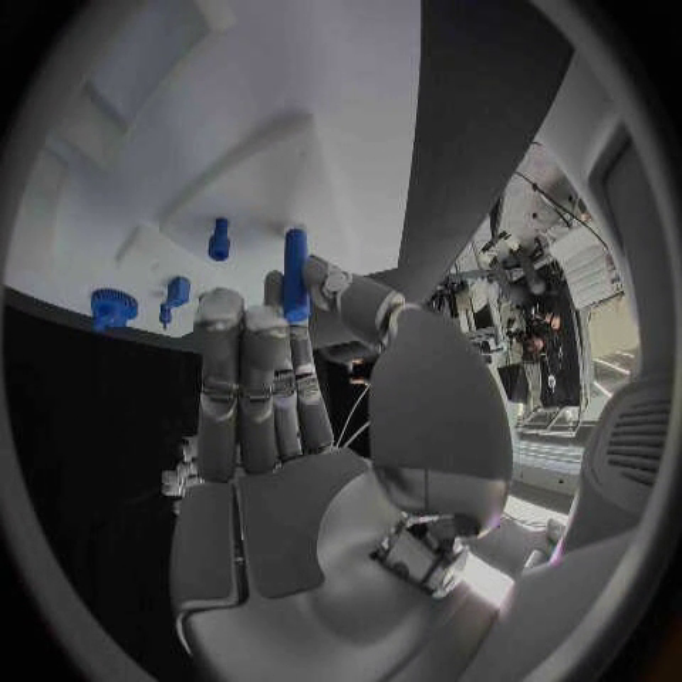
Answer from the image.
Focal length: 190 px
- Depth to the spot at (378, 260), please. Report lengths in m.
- 0.194 m
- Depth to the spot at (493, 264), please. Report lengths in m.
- 1.875 m
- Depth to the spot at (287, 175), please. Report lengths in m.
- 0.086 m
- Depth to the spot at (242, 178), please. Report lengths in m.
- 0.079 m
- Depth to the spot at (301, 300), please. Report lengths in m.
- 0.111 m
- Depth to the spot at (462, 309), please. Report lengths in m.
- 1.177 m
